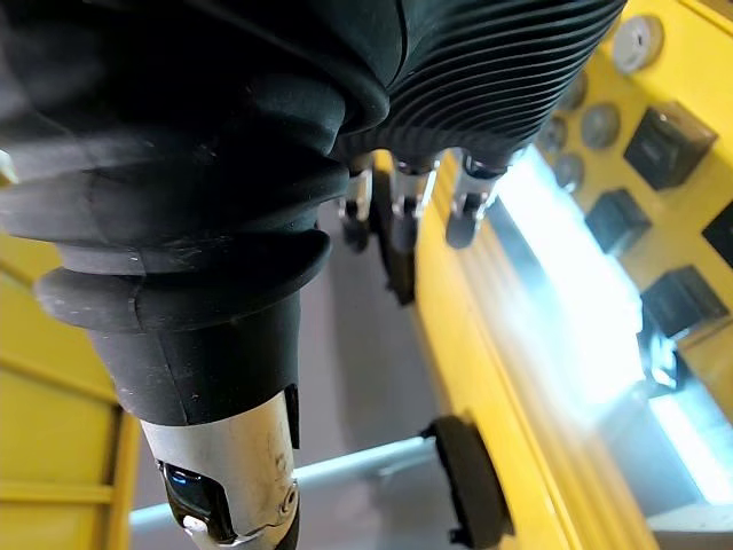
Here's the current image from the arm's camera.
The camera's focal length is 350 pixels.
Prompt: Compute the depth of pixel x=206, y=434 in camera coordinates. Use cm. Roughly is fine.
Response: 7 cm

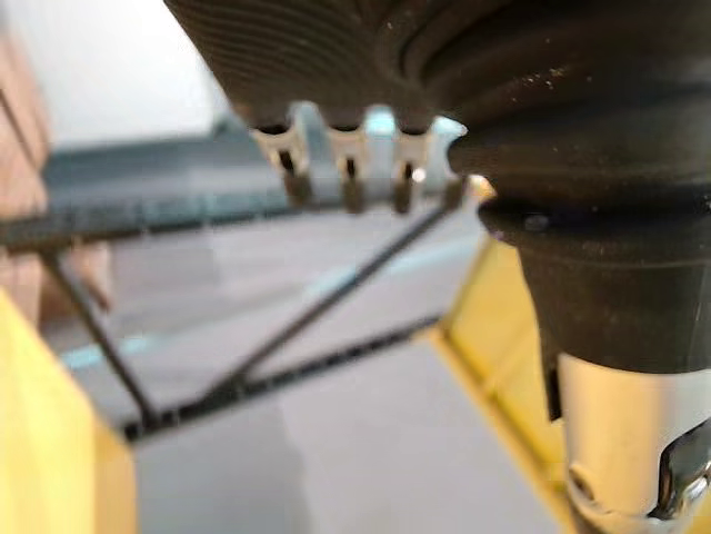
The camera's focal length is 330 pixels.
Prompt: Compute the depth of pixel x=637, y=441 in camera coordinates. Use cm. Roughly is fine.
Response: 10 cm

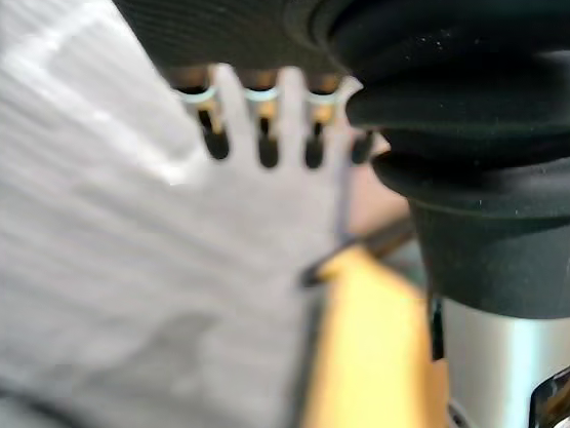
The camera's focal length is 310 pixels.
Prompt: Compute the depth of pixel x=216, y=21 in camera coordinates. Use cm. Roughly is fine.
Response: 8 cm

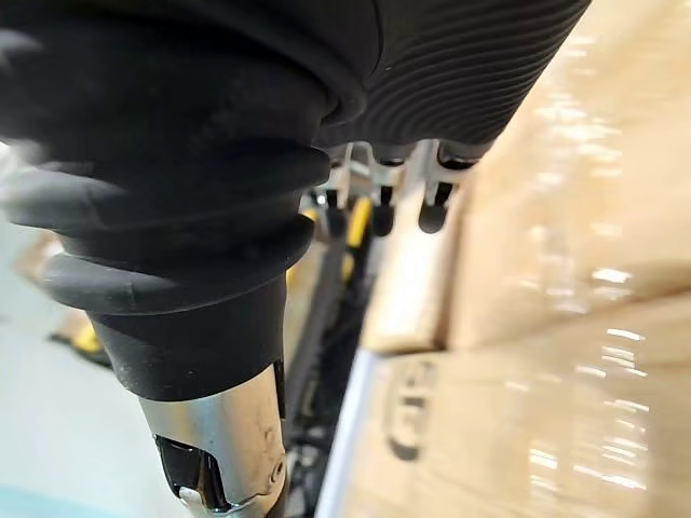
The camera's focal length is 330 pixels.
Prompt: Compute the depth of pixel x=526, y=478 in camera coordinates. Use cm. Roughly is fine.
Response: 12 cm

